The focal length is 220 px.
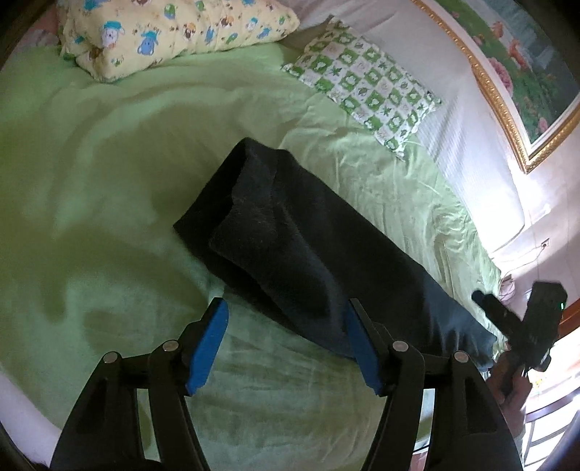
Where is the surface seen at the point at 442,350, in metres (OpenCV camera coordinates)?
(0.217, 0.150, 0.222)

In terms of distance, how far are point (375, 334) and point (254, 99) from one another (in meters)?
0.308

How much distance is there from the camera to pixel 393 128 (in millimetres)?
434

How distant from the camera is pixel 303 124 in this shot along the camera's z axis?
0.989ft

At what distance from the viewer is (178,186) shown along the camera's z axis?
151 mm

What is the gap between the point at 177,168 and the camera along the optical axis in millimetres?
157

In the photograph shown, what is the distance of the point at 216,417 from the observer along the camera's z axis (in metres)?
0.096

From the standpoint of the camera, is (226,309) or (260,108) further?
(260,108)

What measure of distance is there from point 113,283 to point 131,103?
179 mm

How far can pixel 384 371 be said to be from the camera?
6.3cm

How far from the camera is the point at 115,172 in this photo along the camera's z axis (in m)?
0.122

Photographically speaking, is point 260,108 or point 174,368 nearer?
point 174,368

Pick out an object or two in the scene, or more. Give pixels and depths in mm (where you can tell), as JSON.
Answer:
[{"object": "gold-framed painting", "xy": [507, 82]}, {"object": "green checked pillow", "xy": [365, 86], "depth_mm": 382}, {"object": "yellow cartoon pillow", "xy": [173, 32]}]

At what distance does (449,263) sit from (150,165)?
573 mm

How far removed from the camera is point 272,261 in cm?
12.8

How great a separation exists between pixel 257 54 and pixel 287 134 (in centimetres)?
27.5

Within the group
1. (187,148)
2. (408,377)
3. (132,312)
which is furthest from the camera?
(187,148)

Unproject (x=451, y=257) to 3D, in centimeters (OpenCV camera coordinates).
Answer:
(40.9, 4.0, 43.6)
